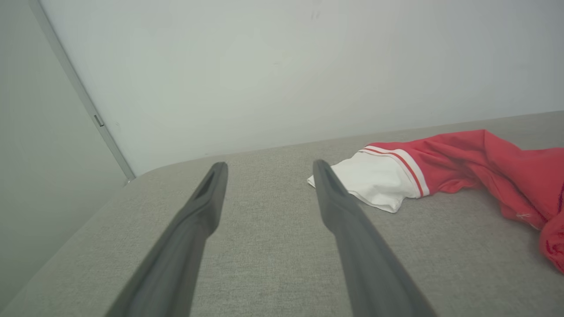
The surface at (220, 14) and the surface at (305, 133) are 37.2 centimeters apart.
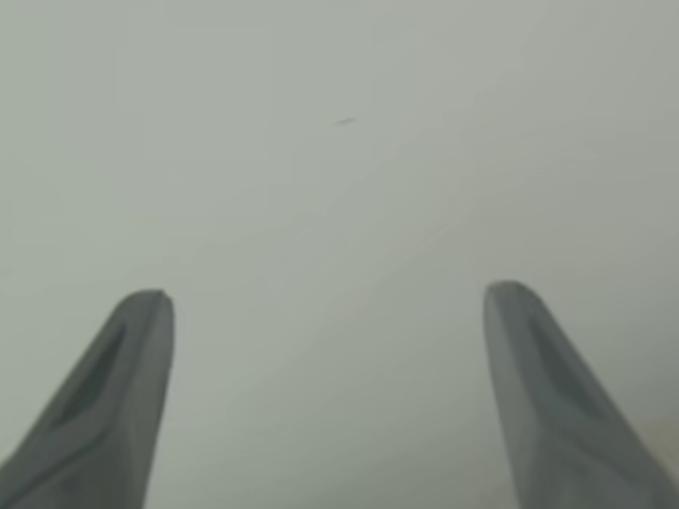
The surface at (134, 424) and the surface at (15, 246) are 39.7 centimeters apart.
